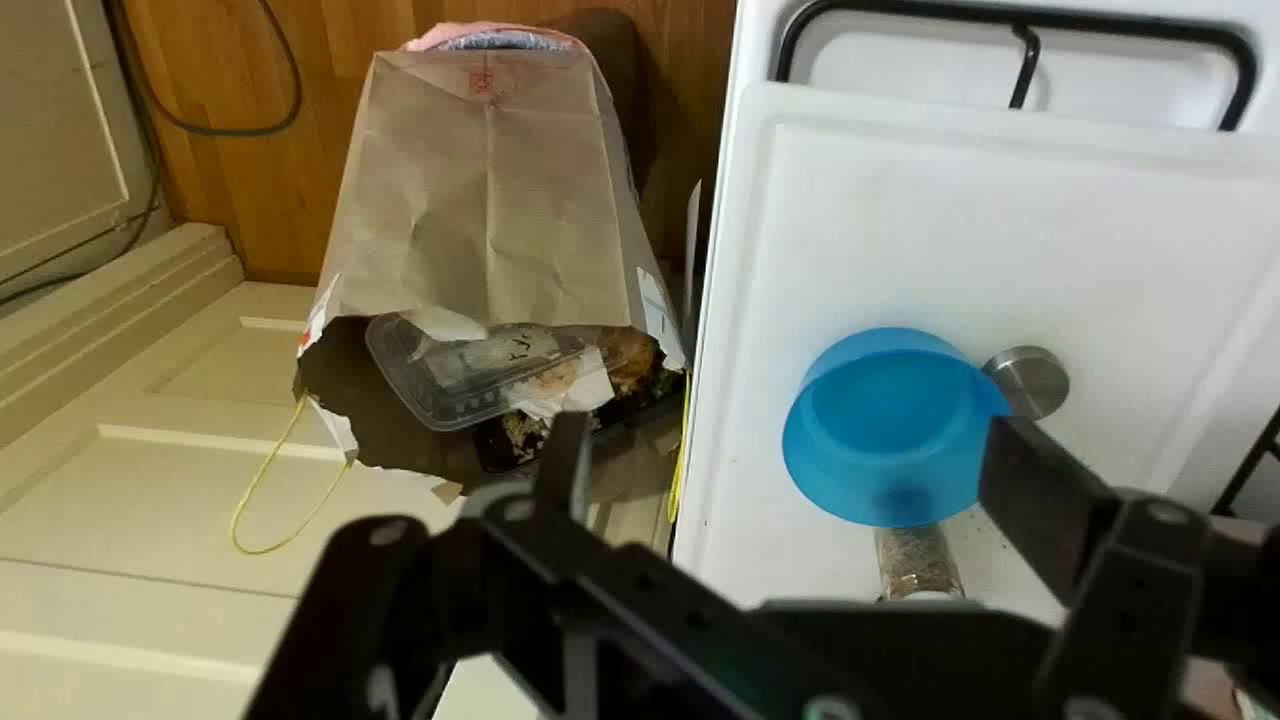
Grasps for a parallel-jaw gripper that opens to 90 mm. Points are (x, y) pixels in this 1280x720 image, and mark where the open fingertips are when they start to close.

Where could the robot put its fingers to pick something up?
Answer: [[882, 289], [884, 363]]

